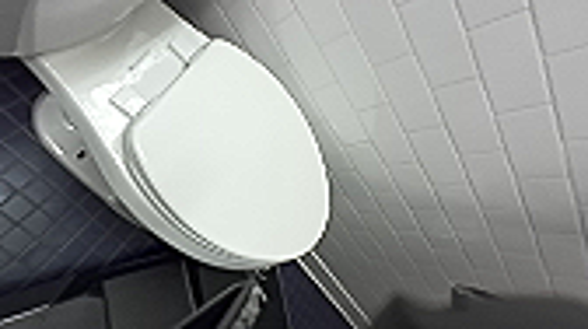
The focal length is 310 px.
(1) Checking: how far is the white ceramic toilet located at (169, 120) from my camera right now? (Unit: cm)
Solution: 48.2 cm
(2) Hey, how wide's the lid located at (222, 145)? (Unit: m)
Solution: 0.416 m
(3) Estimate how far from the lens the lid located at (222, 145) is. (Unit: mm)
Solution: 541 mm
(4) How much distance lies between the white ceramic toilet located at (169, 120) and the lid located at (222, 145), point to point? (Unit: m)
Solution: 0.096 m
